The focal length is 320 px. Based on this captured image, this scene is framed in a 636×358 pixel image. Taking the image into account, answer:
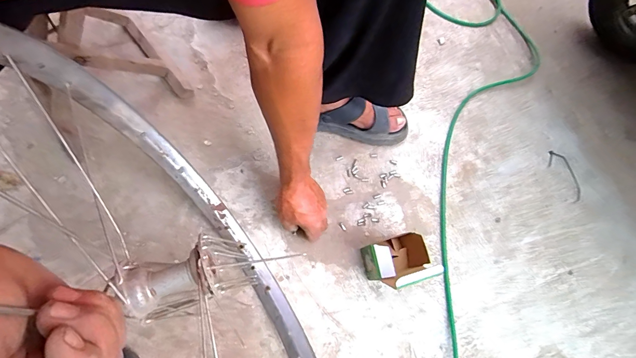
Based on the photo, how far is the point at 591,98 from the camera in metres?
0.89

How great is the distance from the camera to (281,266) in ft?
1.95

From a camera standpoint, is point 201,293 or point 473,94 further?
point 473,94

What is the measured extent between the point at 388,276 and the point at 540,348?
351 millimetres

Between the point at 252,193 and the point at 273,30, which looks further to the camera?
the point at 252,193

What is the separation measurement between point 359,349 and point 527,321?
1.116 ft

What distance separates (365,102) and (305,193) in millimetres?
234

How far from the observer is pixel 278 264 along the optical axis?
1.948 ft

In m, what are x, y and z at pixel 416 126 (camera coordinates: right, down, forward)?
(0.225, -0.121, 0.743)

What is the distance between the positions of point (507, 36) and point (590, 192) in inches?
19.30

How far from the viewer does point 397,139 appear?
0.71 m

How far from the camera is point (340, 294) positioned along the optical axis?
0.59 meters

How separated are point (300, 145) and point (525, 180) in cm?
58.2

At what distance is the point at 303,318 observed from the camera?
1.864ft

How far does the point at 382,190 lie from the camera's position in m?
0.67

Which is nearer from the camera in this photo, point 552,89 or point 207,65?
point 207,65

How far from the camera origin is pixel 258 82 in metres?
0.38

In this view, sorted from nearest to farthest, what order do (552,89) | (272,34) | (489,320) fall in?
(272,34)
(489,320)
(552,89)

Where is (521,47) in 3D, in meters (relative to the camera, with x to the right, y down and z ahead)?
(0.591, -0.382, 0.942)

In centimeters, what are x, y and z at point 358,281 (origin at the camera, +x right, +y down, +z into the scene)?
(7.5, 19.1, 60.6)

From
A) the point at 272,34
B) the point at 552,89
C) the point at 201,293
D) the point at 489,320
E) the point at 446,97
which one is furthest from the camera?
the point at 552,89

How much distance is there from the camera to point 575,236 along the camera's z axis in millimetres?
721

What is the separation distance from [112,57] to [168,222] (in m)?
0.31
